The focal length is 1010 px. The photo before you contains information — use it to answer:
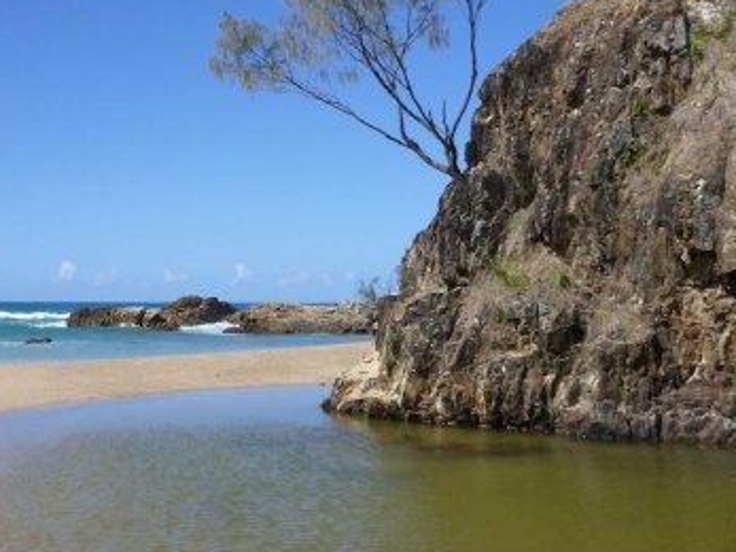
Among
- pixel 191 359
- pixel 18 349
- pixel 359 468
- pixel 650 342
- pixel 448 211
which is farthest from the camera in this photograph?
pixel 18 349

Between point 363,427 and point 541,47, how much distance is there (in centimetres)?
1026

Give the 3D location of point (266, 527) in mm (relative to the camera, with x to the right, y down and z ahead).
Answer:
(-1307, 3216, 12829)

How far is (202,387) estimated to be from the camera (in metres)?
33.2

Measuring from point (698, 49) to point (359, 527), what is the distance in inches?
573

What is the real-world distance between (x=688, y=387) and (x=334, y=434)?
7135 mm

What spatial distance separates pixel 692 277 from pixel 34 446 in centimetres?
1350

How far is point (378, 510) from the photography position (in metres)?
13.9

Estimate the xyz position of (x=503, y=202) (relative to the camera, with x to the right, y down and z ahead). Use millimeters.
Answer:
(3242, -1774, 24891)

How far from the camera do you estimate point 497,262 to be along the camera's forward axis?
23.9 m

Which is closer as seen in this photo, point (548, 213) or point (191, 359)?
point (548, 213)

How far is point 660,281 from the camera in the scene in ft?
69.0

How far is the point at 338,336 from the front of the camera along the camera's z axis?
72368 mm

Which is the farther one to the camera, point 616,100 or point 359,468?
point 616,100

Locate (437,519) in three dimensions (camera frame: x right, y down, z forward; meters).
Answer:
(0.90, 3.18, 13.39)

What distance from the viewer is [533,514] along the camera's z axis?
1366 centimetres

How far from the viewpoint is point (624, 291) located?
21598mm

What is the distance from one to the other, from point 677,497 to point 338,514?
15.9ft

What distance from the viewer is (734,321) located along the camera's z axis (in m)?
19.9

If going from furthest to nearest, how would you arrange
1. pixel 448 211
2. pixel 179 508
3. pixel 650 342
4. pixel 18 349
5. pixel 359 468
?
pixel 18 349 → pixel 448 211 → pixel 650 342 → pixel 359 468 → pixel 179 508

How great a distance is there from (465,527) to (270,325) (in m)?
65.6

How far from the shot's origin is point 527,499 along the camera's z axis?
48.2ft

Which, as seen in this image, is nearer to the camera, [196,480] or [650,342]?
[196,480]
